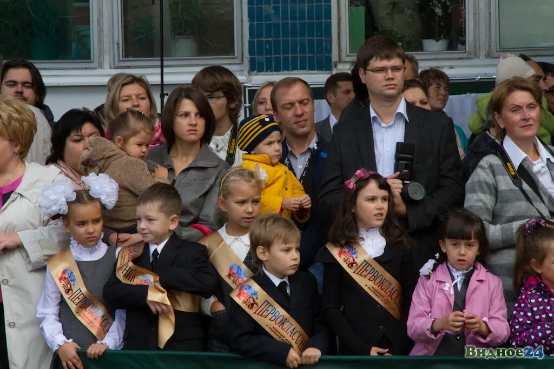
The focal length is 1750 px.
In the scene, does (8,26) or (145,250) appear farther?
(8,26)

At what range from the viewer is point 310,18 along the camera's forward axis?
57.6 feet

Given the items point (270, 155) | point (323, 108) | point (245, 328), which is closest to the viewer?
point (245, 328)

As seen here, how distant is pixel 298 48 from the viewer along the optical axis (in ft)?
57.6

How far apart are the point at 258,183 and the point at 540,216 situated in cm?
162

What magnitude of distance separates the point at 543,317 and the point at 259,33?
30.1 feet

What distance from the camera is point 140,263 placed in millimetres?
9594

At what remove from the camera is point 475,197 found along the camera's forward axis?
9.95 meters

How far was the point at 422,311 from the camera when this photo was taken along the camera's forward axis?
909cm

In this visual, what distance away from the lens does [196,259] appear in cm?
955

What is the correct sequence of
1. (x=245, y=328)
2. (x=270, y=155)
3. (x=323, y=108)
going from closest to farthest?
(x=245, y=328) < (x=270, y=155) < (x=323, y=108)

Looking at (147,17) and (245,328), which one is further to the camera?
(147,17)

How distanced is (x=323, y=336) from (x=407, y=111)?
188 centimetres

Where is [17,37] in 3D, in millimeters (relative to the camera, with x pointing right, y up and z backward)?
(-2750, 1563, -18469)

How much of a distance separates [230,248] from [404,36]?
8.27 meters

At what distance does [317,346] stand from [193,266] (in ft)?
3.09

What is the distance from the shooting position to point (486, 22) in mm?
17781

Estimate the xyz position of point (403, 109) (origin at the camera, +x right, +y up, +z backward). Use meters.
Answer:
(0.76, 0.45, -10.45)

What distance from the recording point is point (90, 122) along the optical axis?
1154 centimetres

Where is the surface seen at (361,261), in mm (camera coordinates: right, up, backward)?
(453, -417, -9398)

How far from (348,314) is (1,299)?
2.08m

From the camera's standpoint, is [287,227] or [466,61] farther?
[466,61]

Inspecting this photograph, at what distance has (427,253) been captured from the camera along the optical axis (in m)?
9.95
